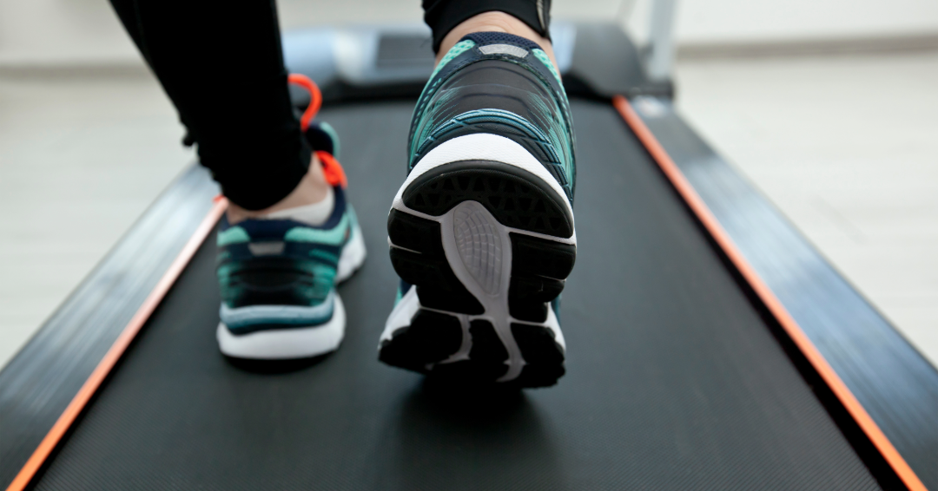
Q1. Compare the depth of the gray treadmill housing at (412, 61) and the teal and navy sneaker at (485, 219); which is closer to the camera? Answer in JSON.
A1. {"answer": "teal and navy sneaker"}

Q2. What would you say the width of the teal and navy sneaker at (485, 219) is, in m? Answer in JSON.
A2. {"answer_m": 0.10}

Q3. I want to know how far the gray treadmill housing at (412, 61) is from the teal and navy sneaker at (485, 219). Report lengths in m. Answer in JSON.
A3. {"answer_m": 0.81}

